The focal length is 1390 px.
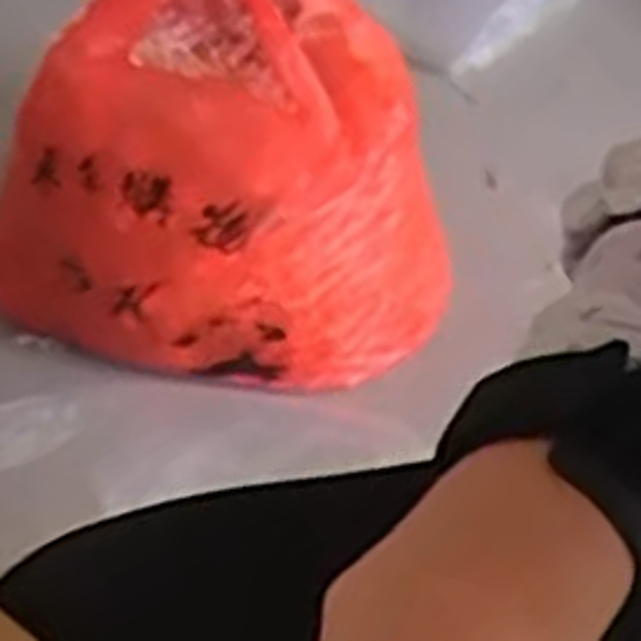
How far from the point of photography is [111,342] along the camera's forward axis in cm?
122.9

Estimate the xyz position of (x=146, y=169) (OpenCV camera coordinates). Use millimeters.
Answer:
(-138, -120, 1097)

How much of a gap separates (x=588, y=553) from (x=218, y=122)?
86.2cm

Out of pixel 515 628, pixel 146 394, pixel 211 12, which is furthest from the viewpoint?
pixel 211 12

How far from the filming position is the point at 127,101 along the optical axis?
110.4cm

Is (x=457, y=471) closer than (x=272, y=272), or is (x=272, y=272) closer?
(x=457, y=471)

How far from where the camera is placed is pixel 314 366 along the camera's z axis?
121.0 centimetres

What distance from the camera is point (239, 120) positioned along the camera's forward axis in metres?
1.106

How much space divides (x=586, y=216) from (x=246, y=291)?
813mm

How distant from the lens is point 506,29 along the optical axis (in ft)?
5.684

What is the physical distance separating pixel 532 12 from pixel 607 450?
1542 millimetres

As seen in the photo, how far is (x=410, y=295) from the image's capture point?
4.129 feet

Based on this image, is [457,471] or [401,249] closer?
[457,471]

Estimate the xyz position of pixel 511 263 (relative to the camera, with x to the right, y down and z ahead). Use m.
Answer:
(0.190, -0.058, 1.384)

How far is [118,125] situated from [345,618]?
86.5 cm

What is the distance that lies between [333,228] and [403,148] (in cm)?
10.0

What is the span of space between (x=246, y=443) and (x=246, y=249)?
30.8 centimetres

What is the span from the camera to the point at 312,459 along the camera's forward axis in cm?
86.5

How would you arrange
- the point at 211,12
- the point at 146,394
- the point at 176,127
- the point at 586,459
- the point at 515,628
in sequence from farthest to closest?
the point at 211,12, the point at 176,127, the point at 146,394, the point at 586,459, the point at 515,628

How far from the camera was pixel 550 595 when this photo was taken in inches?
10.52

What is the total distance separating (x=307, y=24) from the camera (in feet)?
3.865

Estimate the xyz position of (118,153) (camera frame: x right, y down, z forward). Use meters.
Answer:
(-0.159, -0.132, 1.093)
